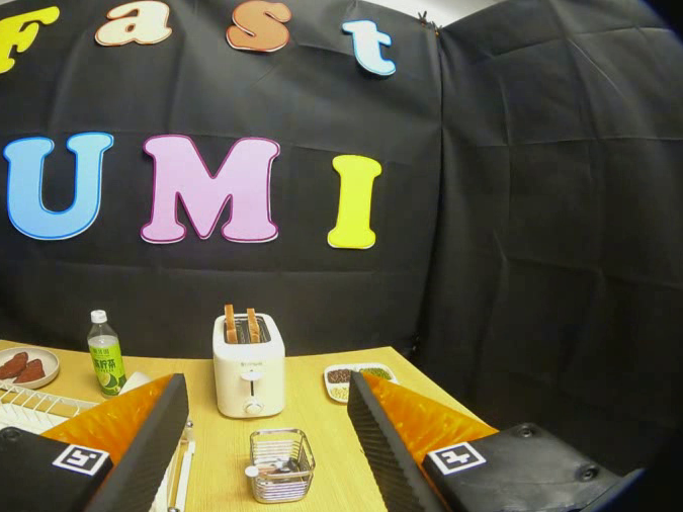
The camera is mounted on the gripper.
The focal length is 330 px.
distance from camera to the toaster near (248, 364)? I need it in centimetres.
47.9 cm
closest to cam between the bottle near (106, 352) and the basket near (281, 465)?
the basket
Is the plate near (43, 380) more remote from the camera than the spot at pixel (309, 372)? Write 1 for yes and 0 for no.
0
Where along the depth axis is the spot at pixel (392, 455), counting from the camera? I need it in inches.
3.2 in
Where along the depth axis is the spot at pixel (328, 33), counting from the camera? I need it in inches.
31.8 in
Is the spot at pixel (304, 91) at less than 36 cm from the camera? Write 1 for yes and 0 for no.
0
